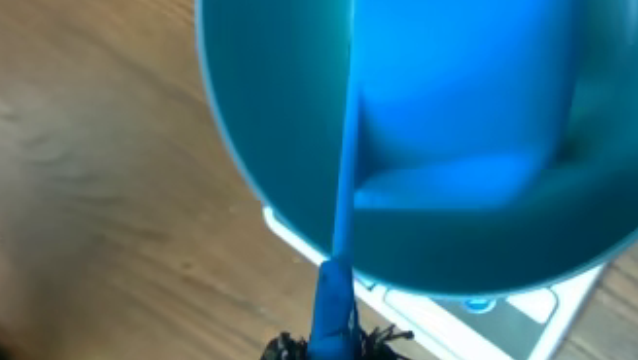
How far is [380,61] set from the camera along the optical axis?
0.127m

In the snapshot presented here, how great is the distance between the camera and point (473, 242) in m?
0.202

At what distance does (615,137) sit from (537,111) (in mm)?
84

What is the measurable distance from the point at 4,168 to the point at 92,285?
0.129m

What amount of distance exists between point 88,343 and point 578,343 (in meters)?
0.350

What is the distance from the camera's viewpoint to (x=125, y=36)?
0.399m

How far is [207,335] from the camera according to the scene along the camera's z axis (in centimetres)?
39.4

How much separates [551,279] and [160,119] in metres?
0.286

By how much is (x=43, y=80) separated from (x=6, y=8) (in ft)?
0.226

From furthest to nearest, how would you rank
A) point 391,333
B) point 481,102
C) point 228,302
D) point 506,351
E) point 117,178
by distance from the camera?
point 117,178
point 228,302
point 391,333
point 506,351
point 481,102

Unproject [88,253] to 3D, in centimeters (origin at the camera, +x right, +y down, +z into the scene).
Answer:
(-16.2, 5.1, 45.5)

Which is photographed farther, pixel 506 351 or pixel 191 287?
pixel 191 287

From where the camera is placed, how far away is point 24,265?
50.9 centimetres

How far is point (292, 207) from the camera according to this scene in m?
0.212

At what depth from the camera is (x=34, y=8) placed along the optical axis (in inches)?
17.86

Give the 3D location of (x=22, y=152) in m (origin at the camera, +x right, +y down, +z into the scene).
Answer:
(-0.225, -0.021, 0.488)

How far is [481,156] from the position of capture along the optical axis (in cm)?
13.4

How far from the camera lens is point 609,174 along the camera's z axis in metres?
0.194

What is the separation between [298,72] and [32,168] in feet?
1.053

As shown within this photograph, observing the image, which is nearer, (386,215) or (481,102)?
(481,102)

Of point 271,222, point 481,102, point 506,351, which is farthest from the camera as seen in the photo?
point 271,222

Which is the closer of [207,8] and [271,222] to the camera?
[207,8]

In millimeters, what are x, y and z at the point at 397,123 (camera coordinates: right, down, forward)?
(17, -12, 131)
